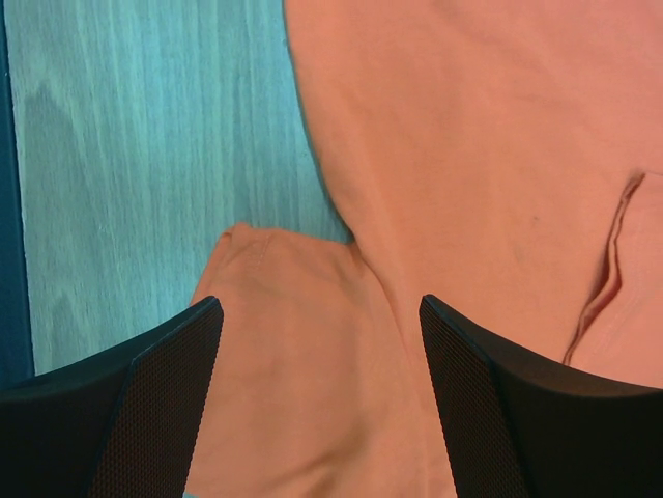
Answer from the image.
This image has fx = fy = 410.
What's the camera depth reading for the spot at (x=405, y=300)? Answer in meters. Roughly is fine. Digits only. 0.24
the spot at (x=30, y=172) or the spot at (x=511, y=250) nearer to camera spot at (x=30, y=172)
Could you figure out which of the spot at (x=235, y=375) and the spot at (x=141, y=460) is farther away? spot at (x=235, y=375)
